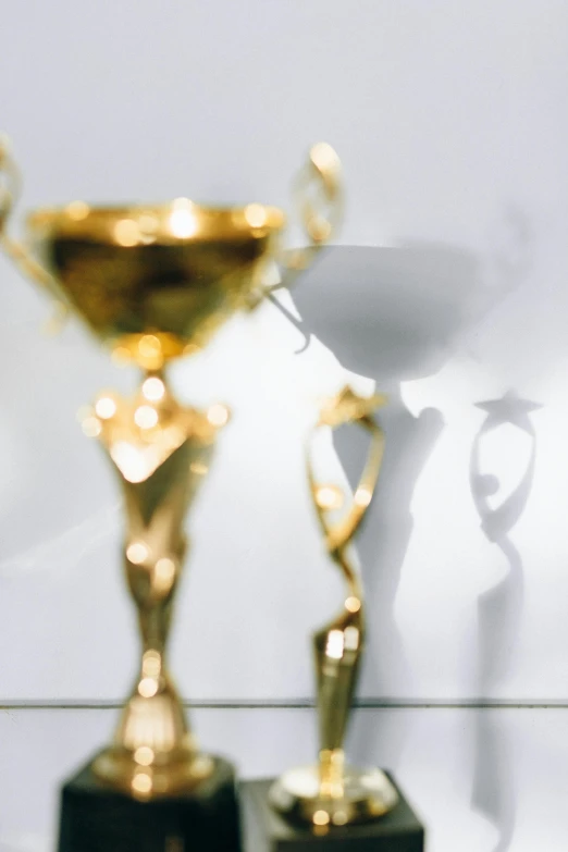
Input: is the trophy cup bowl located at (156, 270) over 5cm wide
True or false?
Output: True
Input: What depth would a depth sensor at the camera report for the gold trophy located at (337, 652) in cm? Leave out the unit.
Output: 59.4
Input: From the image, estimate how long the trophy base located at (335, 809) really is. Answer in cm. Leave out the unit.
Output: 5.3
